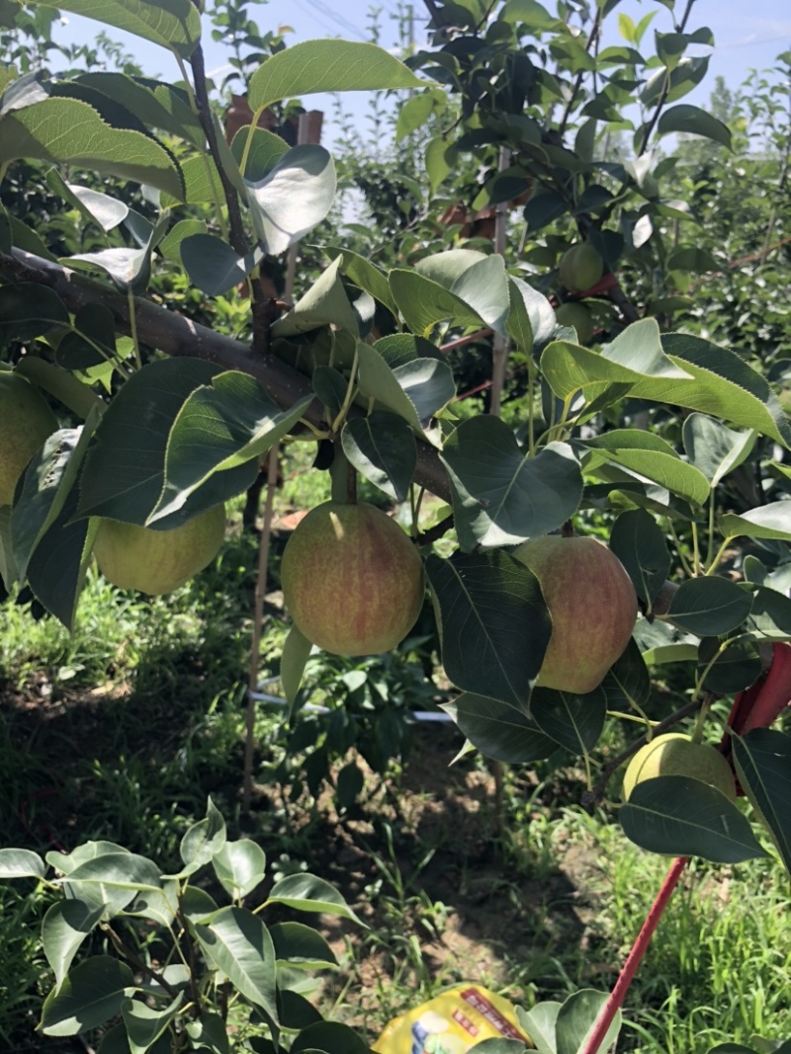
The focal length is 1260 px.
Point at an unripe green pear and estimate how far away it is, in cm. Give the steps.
Pixel: (581, 608)
Opposite edges: (572, 538), (589, 690)
Span in the image = √((589 - 572)² + (690 - 538)²) = 153 px
Actual span ≈ 8.3 cm
Depth = focal length × actual span / span in the image = 1260 × 8.3 / 153 = 68.4 cm
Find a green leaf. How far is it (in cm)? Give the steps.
Pixel: (328, 72)
Opposite edges: (250, 80), (425, 82)
Span in the image = √((425 - 250)² + (82 - 80)²) = 175 px
Actual span ≈ 9.2 cm
Depth = focal length × actual span / span in the image = 1260 × 9.2 / 175 = 66.2 cm
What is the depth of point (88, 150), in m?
0.618
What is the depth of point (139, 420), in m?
0.600
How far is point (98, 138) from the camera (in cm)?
61.0
